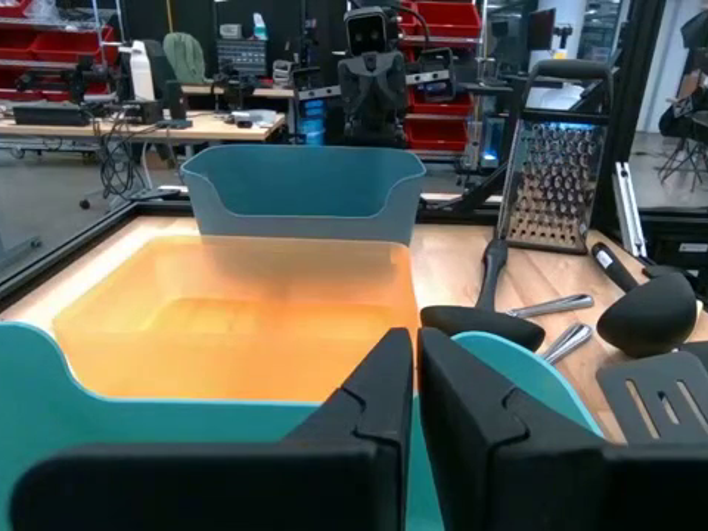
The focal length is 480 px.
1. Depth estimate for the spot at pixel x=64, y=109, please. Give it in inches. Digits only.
86.3
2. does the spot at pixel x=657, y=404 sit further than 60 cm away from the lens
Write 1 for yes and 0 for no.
0
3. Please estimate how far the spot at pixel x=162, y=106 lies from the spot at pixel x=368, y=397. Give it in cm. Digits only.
273.3
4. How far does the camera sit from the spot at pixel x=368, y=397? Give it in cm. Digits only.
7.1
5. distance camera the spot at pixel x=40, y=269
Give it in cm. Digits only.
54.6
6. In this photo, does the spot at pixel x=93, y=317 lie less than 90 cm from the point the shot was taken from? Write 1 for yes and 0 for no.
1
